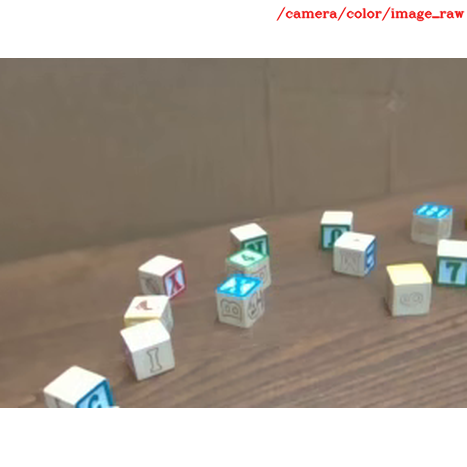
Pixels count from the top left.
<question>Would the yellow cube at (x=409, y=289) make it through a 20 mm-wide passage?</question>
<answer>Nope</answer>
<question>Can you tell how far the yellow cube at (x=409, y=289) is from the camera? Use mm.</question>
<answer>420</answer>
